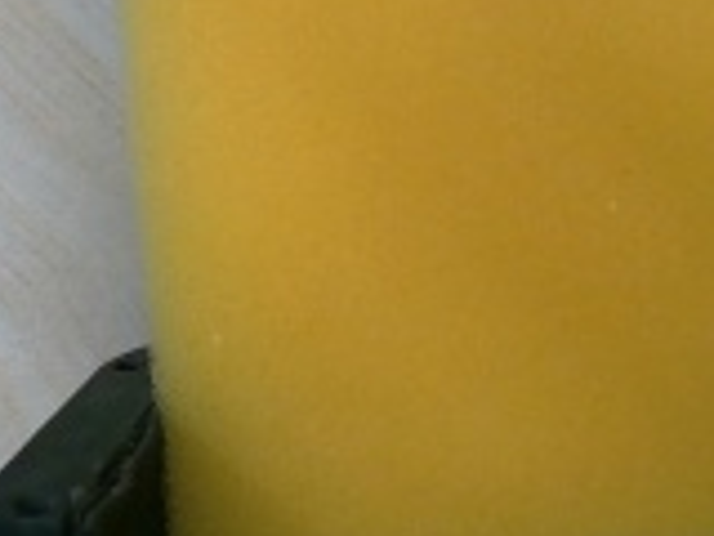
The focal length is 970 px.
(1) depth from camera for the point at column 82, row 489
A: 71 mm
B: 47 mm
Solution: A
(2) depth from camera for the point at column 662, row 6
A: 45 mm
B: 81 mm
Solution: B
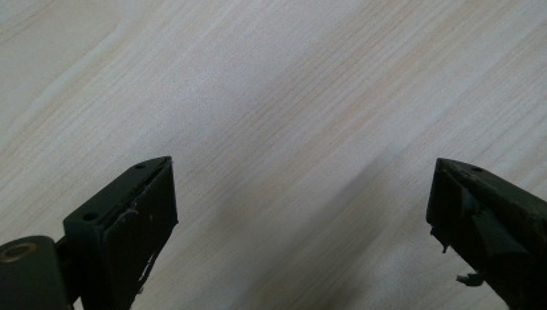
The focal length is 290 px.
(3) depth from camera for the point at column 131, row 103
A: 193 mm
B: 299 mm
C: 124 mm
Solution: C
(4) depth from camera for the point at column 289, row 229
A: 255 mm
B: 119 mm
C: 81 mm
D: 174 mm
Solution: B
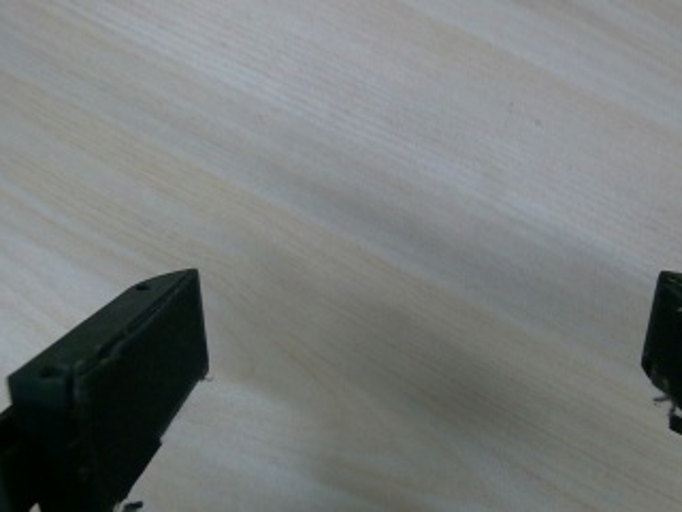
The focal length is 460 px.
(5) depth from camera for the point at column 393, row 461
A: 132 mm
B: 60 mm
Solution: A
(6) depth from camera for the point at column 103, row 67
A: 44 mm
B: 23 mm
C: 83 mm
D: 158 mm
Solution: D
